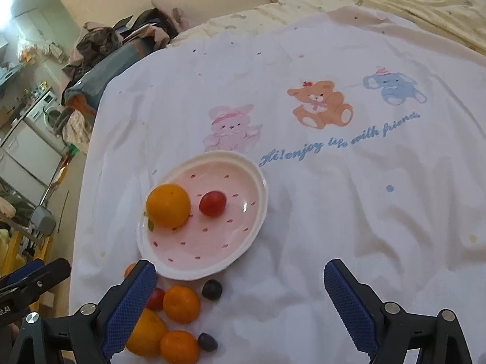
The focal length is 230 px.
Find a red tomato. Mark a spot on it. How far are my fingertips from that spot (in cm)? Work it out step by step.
Where the fingertips would meet: pixel (241, 262), depth ≈ 12.9 cm
Red tomato: pixel (213, 203), depth ≈ 29.4 cm
Forward = object depth − fingertip depth = 29.4 − 12.9 = 16.5 cm
Right of the fingertips ≈ -3.6 cm
Down from the fingertips ≈ -3.2 cm
Total distance = √(forward² + right² + down²) = √(16.5² + (-3.6)² + (-3.2)²) = 17.2 cm
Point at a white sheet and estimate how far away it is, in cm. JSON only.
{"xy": [428, 207], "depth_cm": 19.3}
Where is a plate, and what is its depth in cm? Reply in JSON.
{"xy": [196, 250], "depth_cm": 28.9}
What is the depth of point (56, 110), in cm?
193.1
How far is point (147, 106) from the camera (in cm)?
53.4
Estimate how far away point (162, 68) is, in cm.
62.5
